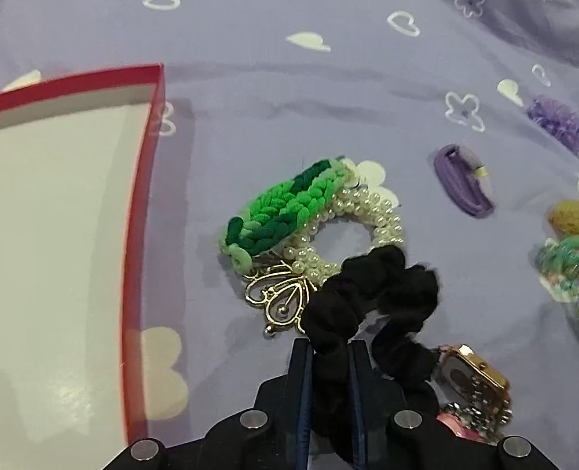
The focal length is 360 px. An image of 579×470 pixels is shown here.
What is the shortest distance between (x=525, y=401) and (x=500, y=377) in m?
0.046

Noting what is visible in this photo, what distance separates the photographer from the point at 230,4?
0.271 meters

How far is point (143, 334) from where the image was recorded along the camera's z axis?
0.136m

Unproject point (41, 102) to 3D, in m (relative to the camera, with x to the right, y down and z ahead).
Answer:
(-0.174, -0.094, 0.192)

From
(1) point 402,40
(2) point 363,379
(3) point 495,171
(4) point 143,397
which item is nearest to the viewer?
(2) point 363,379

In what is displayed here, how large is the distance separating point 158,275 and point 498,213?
0.684 feet

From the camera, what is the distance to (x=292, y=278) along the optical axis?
15.9 cm

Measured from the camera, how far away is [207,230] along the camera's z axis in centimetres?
17.1

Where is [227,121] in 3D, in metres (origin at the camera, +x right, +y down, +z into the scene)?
(-0.039, -0.070, 0.212)

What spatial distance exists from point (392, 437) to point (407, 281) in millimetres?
70

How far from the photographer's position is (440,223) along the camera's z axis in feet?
0.639

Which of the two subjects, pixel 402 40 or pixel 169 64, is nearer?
pixel 169 64

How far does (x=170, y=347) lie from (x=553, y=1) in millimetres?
617

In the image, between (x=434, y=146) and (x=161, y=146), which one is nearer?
(x=161, y=146)

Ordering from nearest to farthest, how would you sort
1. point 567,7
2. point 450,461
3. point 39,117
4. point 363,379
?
point 450,461 → point 363,379 → point 39,117 → point 567,7

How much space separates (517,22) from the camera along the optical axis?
1.180 feet

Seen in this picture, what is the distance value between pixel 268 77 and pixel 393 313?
0.613ft

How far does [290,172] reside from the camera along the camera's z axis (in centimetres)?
19.7

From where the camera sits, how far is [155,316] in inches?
5.57

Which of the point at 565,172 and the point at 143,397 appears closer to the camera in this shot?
the point at 143,397

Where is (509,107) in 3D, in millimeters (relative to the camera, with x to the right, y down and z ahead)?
(217, -134, 295)

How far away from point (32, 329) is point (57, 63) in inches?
8.67

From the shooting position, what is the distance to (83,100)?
0.201 m
